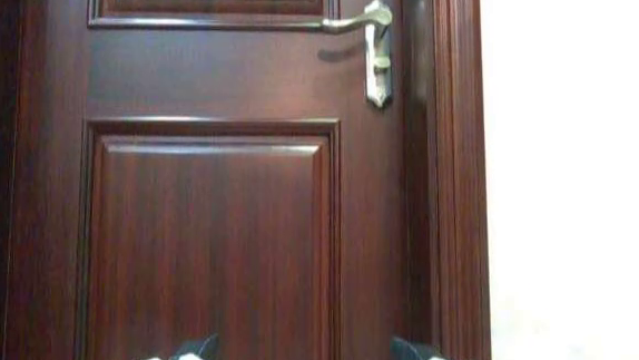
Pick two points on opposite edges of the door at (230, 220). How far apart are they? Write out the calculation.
Actual size ≈ 67.3 cm
Edges: (12, 220), (405, 220)
Apparent size = 405 - 12 = 393 px
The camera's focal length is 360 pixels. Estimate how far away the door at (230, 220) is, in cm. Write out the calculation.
Depth = focal length × actual size / apparent size = 360 × 67.3 / 393 = 61.6 cm
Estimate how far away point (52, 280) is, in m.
0.612
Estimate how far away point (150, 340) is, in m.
0.612
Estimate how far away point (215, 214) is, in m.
0.627
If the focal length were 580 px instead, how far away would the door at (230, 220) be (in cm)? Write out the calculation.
Depth = focal length × actual size / apparent size = 580 × 67.3 / 393 = 99.3 cm
